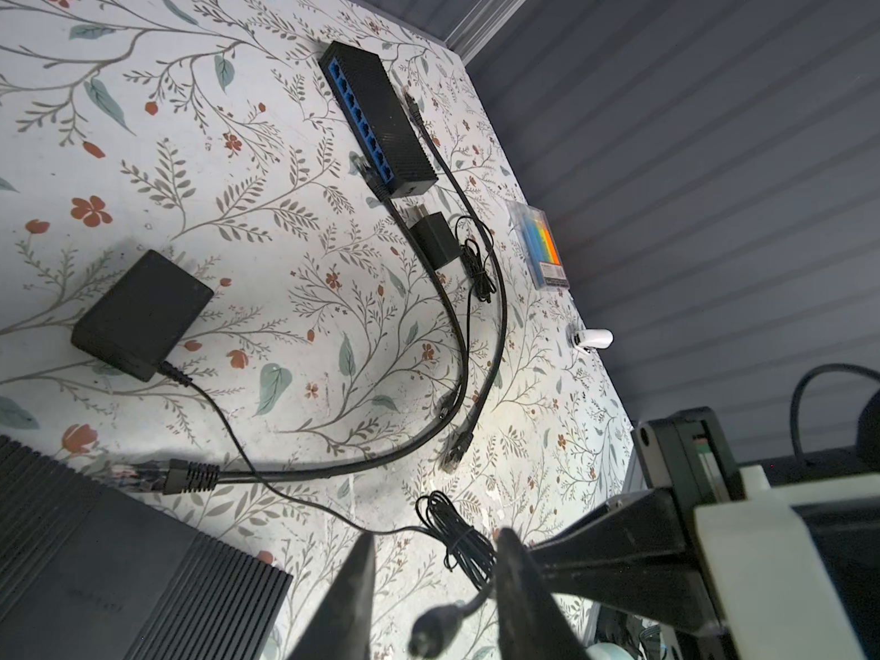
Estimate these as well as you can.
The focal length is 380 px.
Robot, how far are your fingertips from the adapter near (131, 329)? 0.168 meters
